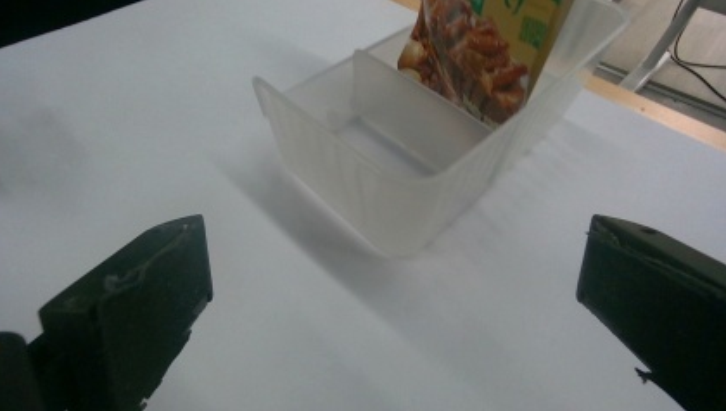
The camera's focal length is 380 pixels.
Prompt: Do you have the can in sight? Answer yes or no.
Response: No.

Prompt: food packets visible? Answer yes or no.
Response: Yes.

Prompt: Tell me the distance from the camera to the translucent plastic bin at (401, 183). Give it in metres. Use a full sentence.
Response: Measured from the camera, the translucent plastic bin at (401, 183) is 0.167 m away.

